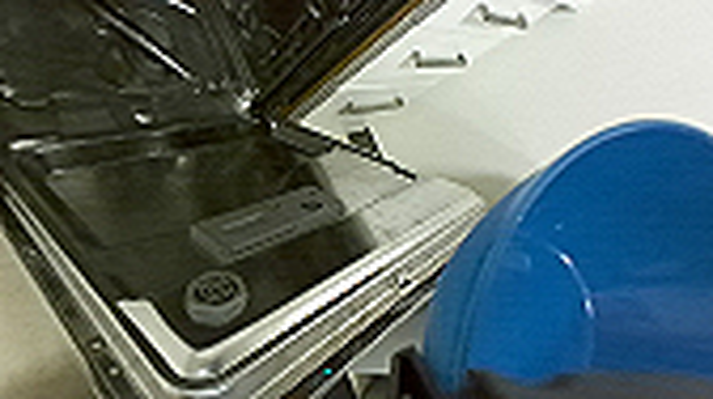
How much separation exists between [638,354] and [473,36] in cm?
88.8

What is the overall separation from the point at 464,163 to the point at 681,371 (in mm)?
1090

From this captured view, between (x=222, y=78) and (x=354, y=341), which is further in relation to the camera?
(x=222, y=78)

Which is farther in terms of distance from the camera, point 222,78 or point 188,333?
point 222,78

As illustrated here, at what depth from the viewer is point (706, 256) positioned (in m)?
0.183

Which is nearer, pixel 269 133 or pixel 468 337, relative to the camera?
pixel 468 337

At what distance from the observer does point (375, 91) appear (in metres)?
1.001

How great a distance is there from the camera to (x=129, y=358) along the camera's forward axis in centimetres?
31.1

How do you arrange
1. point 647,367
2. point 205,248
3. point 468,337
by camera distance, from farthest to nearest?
1. point 205,248
2. point 647,367
3. point 468,337

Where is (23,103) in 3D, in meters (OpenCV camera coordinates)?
(-0.588, -0.169, 0.678)

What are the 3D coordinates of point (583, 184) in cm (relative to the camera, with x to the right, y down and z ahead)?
(10.0, -0.7, 16.9)

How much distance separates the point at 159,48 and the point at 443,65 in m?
0.668

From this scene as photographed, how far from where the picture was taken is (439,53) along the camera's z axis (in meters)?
0.935

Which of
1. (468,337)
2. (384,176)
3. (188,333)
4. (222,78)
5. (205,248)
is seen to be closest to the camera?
(468,337)

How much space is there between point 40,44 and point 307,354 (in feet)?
2.595

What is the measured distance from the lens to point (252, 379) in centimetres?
31.3

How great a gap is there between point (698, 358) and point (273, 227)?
407 millimetres

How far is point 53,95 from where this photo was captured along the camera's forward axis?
716 mm

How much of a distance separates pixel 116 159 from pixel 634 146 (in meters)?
0.752

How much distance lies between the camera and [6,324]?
0.702m

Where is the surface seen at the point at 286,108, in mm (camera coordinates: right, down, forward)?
(-171, -224, 940)

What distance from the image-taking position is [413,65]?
37.18 inches

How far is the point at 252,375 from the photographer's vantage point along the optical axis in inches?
12.35
